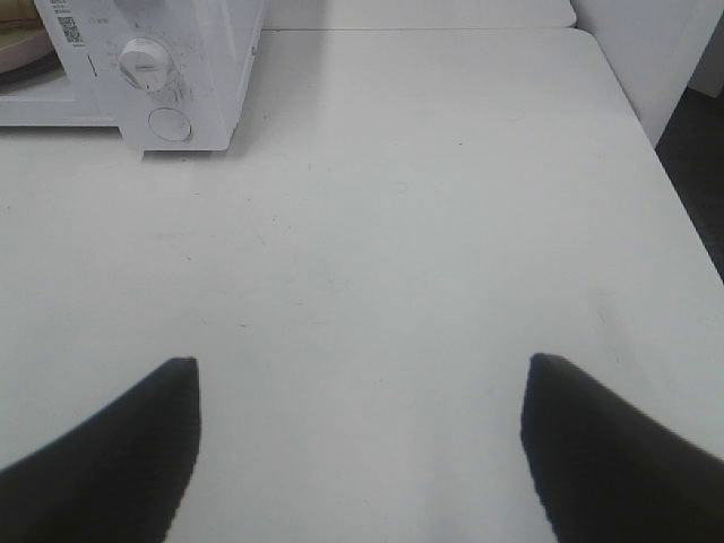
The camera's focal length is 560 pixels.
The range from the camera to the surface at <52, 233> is 47.5 cm.
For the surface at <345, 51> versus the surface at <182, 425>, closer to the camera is the surface at <182, 425>.
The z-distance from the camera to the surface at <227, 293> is 43.3 cm.
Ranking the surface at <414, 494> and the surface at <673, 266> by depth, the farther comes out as the surface at <673, 266>.
